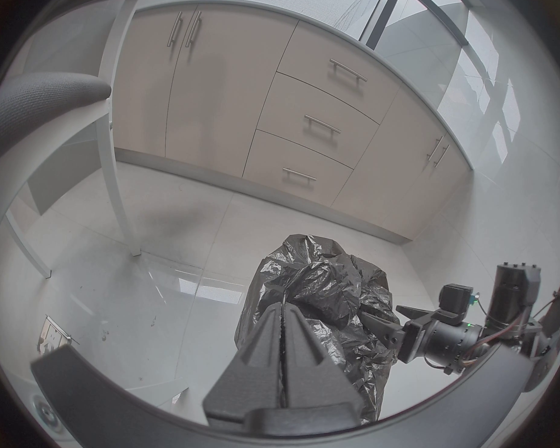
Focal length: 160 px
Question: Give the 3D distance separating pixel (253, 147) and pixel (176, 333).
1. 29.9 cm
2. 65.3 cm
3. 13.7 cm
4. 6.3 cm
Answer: 2

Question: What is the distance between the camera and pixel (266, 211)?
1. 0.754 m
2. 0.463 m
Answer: 1

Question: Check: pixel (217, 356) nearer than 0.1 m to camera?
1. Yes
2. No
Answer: 2

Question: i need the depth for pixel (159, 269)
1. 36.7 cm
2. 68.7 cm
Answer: 1

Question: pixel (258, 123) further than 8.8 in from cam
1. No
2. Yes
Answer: 2

